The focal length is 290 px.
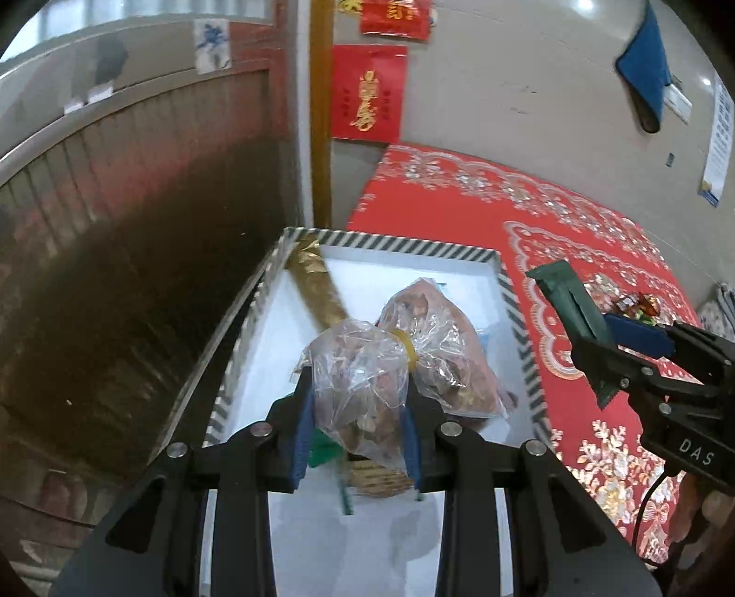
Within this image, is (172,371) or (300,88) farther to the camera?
(300,88)

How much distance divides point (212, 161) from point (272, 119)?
0.195m

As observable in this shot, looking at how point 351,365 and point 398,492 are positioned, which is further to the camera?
point 398,492

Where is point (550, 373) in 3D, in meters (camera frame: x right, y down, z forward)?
(0.175, 0.071, 0.226)

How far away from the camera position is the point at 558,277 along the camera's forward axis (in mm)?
144

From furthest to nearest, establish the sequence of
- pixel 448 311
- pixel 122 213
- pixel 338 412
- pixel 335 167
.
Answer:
pixel 335 167
pixel 122 213
pixel 448 311
pixel 338 412

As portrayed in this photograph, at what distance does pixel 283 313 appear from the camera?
0.244m

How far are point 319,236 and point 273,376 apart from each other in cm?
14.4

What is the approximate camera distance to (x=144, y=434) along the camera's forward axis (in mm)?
274

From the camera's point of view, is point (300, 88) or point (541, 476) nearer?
point (541, 476)

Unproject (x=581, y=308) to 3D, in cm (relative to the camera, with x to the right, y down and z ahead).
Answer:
(12.4, 0.5, 13.3)

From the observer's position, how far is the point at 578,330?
0.417ft

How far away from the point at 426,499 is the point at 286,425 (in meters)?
0.134

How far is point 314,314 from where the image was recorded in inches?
8.79

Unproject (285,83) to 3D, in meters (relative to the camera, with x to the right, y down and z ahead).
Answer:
(-0.163, -0.440, 0.449)

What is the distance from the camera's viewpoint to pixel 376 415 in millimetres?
96

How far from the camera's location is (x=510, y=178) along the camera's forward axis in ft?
1.820

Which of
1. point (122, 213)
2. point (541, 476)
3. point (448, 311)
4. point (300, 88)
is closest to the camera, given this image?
point (541, 476)

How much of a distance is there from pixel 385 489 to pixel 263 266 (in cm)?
53.3

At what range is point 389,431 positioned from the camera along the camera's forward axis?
0.097 m

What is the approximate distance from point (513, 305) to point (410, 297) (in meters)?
0.153

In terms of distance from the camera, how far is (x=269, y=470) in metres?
0.064

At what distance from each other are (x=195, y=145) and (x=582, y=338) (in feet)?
1.456
